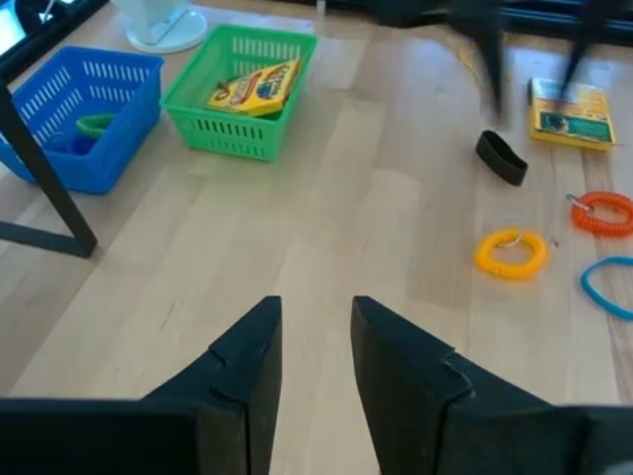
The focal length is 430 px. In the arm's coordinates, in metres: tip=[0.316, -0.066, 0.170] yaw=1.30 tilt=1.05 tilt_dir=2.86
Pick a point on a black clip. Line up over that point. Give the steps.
Black clip: pixel (499, 157)
Spot straight below the gripper: (288, 472)
Gap right in the picture ≈ 0.194 m
Gap up in the picture ≈ 0.250 m
Picture right, in the arm's axes = (cos(yaw), sin(yaw)) = (cos(1.30), sin(1.30)) = (0.267, 0.964)
Picture up, in the arm's axes = (-sin(yaw), cos(yaw)) = (-0.964, 0.267)
Move = gap right * picture right + gap up * picture up = 0.194 * (0.267, 0.964) + 0.250 * (-0.964, 0.267) = (-0.189, 0.254) m
Target = tip + move = (0.316, -0.066) + (-0.189, 0.254) = (0.127, 0.188) m
Length of the move = sqrt((-0.189)^2 + 0.254^2) = 0.317 m
Lined up to begin with (within 0.02 m)? 0.317 >= 0.02, so no
